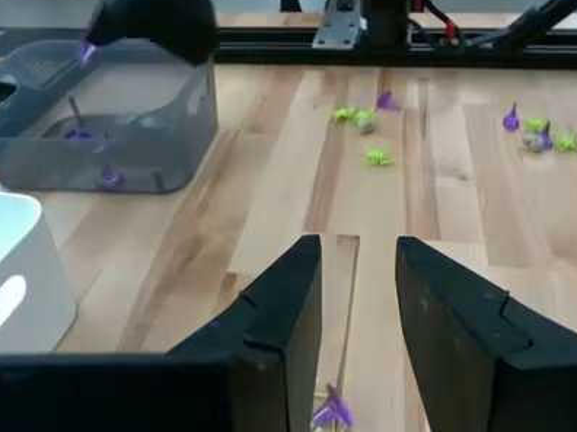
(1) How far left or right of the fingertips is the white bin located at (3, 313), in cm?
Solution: 16.8 cm left
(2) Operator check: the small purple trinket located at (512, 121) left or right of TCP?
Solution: right
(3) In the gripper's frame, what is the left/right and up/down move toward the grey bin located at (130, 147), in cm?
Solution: 15.4 cm left, 4.8 cm down
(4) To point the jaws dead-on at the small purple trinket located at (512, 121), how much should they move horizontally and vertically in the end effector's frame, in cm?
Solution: 17.0 cm right, 4.8 cm down
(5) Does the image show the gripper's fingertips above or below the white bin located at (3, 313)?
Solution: above
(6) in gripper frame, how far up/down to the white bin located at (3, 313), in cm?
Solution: 9.0 cm down
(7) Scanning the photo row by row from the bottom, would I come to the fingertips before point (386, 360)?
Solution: no
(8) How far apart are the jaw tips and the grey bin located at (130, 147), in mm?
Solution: around 296 mm
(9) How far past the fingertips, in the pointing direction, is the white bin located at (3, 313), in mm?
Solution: around 99 mm
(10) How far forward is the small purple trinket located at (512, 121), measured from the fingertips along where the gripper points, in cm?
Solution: around 33.4 cm
